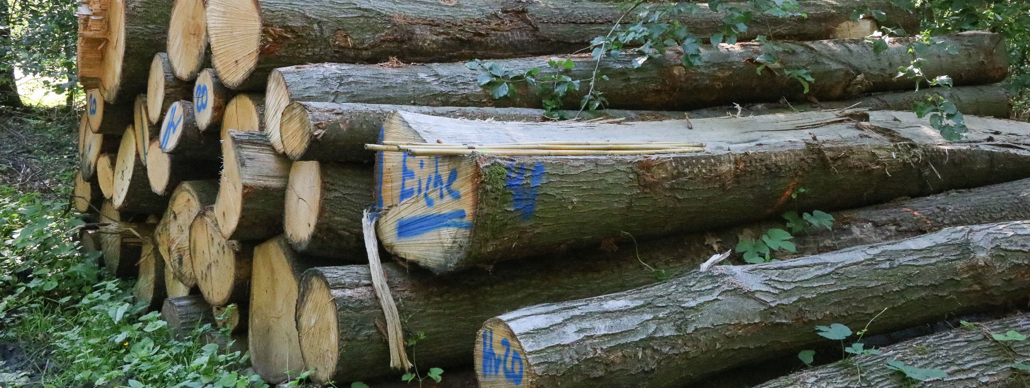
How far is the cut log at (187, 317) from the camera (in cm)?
416.4
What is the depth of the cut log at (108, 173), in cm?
516.4
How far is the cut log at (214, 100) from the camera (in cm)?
373.2
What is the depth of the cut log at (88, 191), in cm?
570.7
